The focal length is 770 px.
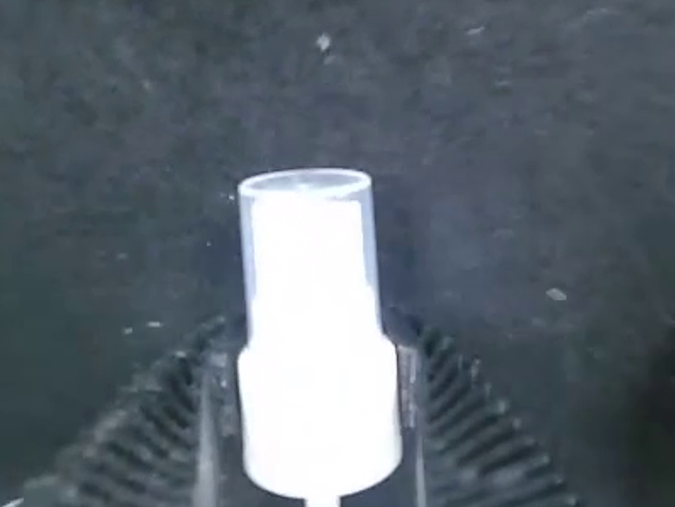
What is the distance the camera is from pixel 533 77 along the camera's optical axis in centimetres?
12.4

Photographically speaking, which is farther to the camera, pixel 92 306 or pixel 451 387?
pixel 92 306

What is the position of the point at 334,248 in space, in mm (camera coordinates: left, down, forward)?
(0, -1, 105)

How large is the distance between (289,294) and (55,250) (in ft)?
0.173

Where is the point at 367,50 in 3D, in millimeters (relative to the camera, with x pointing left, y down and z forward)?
(-5, -33, 124)

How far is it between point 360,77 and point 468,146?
0.022 m

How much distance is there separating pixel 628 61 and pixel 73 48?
3.52 inches

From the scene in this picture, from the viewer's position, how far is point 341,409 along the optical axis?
0.356 ft

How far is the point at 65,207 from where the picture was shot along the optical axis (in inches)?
5.28

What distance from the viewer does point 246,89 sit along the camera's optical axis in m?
0.127

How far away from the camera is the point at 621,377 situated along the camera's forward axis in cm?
14.2

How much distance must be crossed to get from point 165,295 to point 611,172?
0.081 m

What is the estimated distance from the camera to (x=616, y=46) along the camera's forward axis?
0.401ft

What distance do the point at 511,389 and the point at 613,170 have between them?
0.044 metres

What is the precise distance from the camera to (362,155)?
0.425 feet

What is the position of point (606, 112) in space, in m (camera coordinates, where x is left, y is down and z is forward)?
(-0.045, -0.023, 0.126)

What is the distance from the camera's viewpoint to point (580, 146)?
0.420 feet

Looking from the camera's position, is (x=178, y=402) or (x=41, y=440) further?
(x=41, y=440)

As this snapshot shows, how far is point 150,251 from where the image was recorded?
0.447 ft
